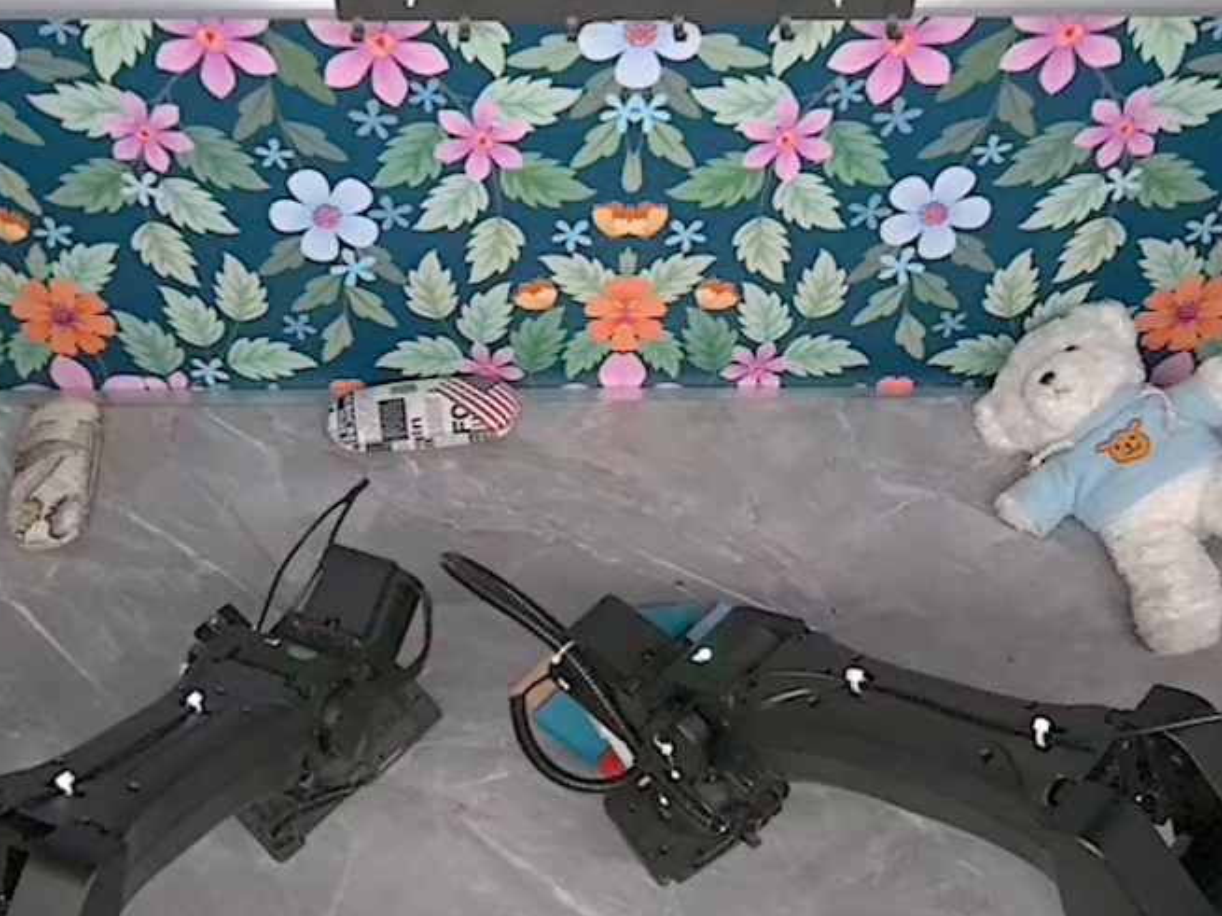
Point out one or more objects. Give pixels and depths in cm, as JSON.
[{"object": "map print shoe", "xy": [60, 437], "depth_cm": 115.3}, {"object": "white teddy bear blue shirt", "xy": [1124, 446], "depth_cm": 107.7}]
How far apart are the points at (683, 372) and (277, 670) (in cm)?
65.4
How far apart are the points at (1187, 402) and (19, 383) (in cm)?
101.3
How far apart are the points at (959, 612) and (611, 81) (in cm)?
49.6
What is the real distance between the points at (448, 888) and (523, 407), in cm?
44.5
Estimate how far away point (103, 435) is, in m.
1.19
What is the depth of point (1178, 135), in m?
1.06
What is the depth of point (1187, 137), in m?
1.07
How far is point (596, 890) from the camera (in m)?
0.94
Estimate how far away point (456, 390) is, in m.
1.18
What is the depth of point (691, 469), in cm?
119.5
